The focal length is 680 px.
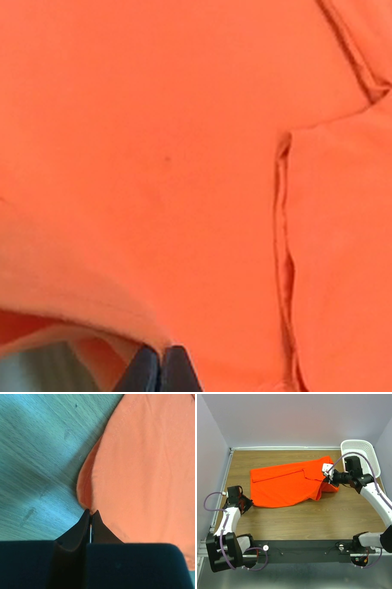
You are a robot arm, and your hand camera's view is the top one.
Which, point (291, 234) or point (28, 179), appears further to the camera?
point (291, 234)

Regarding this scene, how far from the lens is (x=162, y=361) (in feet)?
0.43

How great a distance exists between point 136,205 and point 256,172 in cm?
7.3

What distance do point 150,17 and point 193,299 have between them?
0.503 ft

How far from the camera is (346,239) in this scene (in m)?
0.39

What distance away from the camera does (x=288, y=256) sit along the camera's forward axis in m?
0.38

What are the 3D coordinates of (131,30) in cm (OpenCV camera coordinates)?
(-3.4, -8.7, 37.3)

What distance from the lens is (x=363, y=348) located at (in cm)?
38.1

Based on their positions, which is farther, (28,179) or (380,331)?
(380,331)

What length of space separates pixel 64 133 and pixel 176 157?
0.06 metres

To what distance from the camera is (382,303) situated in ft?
1.28

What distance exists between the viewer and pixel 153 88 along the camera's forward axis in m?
0.37

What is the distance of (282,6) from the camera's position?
16.26 inches

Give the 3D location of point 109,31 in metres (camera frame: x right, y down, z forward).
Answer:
(-0.046, -0.085, 0.368)

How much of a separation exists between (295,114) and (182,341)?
0.15 metres

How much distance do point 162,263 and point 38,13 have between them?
0.469 feet

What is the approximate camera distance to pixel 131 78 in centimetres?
36.7

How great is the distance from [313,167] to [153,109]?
98 millimetres

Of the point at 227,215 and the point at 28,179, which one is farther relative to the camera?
the point at 227,215

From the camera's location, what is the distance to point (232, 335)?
1.176 feet

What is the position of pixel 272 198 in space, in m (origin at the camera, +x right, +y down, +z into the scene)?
(0.043, 0.002, 0.386)
